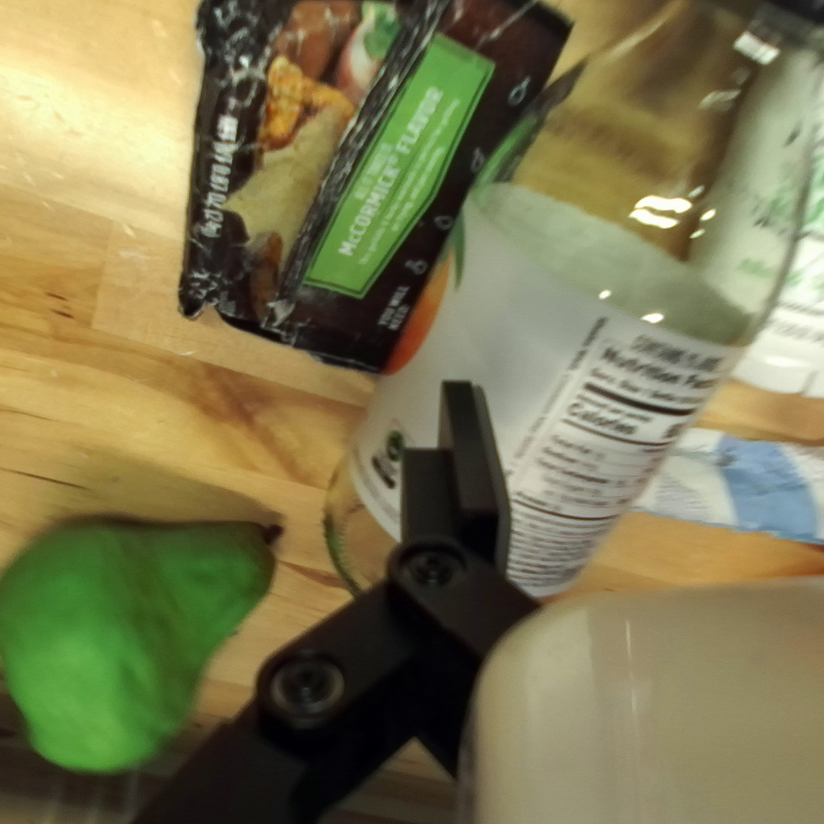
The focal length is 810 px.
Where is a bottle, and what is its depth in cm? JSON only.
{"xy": [601, 290], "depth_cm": 16.0}
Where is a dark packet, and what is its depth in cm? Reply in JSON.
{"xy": [367, 95], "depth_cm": 18.7}
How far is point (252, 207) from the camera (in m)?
0.201
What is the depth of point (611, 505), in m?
0.185
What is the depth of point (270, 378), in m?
0.248
